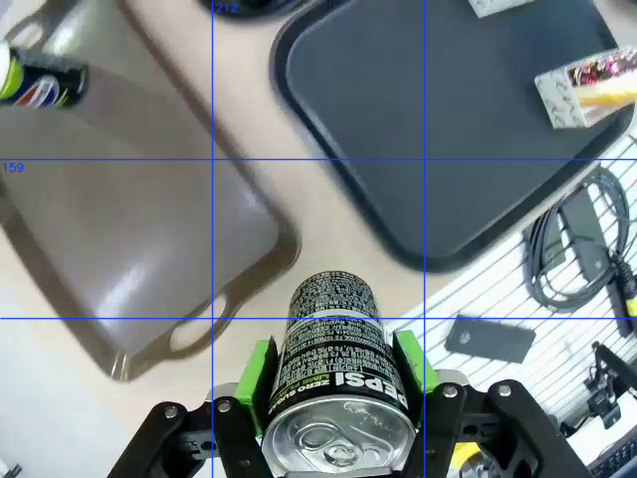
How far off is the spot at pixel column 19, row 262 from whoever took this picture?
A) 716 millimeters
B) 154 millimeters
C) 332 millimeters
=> C
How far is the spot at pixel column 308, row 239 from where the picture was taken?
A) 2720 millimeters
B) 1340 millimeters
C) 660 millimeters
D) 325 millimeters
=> D
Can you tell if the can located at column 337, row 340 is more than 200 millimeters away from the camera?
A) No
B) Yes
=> A
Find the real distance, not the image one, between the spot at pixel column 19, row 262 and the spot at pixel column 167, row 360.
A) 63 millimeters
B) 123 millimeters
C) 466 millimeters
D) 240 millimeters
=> D
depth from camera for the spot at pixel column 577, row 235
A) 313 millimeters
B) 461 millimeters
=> B
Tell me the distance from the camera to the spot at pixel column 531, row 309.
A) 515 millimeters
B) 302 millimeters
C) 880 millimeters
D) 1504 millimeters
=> A
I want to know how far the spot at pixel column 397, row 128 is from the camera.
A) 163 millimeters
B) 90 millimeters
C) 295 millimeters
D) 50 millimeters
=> C
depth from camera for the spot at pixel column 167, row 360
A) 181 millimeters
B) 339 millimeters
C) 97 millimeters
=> B
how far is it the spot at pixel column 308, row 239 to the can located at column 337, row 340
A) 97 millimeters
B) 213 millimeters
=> B
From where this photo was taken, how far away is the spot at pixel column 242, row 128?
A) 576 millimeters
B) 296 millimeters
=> B
